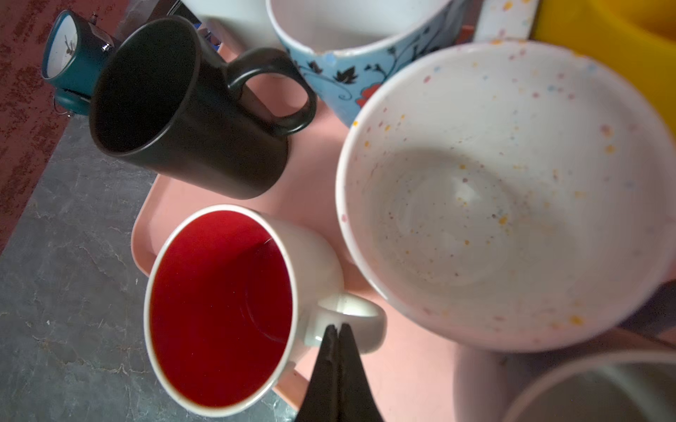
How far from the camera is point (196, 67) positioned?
11.6 cm

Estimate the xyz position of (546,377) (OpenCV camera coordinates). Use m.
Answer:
(0.056, 0.042, 0.067)

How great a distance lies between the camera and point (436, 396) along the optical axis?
0.480 ft

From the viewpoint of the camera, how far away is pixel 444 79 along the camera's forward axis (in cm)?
8.9

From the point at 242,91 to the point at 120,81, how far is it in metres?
0.077

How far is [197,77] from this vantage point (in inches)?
4.53

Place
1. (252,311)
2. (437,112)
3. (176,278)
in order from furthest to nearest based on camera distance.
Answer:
(252,311) > (176,278) > (437,112)

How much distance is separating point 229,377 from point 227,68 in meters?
0.156

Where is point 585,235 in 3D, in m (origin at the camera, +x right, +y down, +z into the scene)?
(0.079, 0.007, 0.078)

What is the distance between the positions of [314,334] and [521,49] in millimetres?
121

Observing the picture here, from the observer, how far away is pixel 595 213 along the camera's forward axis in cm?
7.6

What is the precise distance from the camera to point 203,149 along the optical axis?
0.135m

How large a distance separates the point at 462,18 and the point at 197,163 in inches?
5.80

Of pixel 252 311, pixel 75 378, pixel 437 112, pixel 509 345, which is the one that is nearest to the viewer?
pixel 509 345

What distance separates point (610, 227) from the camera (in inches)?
2.73

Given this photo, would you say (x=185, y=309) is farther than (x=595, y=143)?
Yes

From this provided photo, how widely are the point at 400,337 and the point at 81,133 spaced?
452 mm

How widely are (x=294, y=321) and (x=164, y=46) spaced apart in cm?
17.1

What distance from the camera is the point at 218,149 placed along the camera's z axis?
142 millimetres

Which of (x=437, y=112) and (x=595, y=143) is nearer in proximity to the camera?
(x=595, y=143)

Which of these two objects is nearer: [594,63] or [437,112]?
[594,63]

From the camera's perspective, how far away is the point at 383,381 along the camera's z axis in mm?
156

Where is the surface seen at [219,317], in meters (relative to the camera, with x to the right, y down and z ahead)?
(-0.075, 0.063, 0.151)
